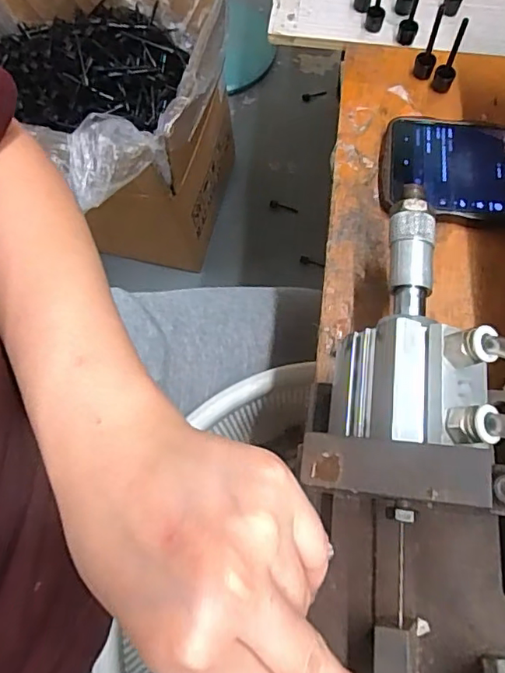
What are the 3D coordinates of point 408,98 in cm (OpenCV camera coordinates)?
(11.6, -17.9, 37.1)

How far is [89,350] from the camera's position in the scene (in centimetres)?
23.3

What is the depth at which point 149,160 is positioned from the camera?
692 mm

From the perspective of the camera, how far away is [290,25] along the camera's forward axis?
0.402 metres

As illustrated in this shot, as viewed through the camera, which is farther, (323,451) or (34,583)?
(34,583)

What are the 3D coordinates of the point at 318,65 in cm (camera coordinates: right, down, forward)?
(16.4, -67.7, 123.6)

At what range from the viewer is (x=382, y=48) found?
0.391m

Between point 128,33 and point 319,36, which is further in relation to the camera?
point 128,33

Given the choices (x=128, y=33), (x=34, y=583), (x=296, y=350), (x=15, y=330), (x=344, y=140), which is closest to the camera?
(x=15, y=330)

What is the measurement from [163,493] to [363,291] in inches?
7.22

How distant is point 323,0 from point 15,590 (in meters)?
0.452

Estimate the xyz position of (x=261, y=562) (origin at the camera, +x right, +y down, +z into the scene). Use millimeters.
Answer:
(4, 70, 190)

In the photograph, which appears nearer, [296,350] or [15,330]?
[15,330]

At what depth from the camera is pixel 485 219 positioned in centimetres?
33.6

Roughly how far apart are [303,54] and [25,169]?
1159mm

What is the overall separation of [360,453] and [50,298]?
148 millimetres

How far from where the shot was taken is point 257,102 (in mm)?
1222

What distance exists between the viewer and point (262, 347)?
537mm

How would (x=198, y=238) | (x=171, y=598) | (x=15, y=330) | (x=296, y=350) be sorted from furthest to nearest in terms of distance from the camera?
(x=198, y=238)
(x=296, y=350)
(x=15, y=330)
(x=171, y=598)

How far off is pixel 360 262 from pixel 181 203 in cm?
56.9

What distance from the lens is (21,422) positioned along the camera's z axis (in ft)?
0.946

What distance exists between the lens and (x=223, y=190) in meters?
1.156

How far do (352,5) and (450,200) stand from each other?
0.666 feet
